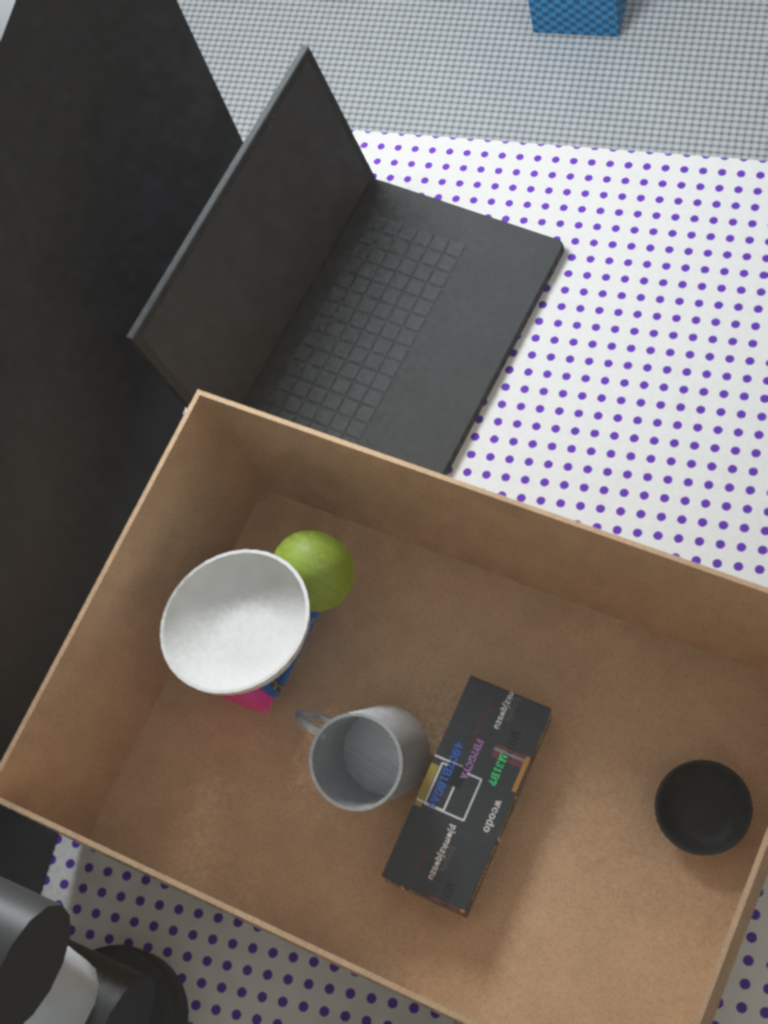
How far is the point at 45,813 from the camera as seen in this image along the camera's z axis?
1406mm

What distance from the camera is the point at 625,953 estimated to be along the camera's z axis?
136.4 cm

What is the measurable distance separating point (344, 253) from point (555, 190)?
0.236 m

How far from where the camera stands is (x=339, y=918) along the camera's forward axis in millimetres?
1424

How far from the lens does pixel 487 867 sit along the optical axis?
4.613 feet

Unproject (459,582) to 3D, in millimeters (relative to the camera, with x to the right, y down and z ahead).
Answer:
(74, 69, 1526)

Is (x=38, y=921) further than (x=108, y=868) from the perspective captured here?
No

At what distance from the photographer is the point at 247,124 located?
2.706 m

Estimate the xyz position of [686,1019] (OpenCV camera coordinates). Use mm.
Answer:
(258, 433, 1333)

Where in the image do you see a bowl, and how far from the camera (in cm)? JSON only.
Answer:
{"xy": [235, 622], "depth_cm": 142.0}

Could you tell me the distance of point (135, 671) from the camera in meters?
1.477

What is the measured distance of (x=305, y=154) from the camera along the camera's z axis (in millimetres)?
1588

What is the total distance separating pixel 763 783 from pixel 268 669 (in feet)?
1.486

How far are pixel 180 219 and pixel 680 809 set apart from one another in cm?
82.6

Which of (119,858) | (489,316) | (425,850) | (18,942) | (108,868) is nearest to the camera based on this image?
(18,942)

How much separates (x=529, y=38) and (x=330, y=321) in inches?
47.48

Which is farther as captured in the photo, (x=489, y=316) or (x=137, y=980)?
(x=489, y=316)

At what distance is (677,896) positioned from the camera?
1.373 m
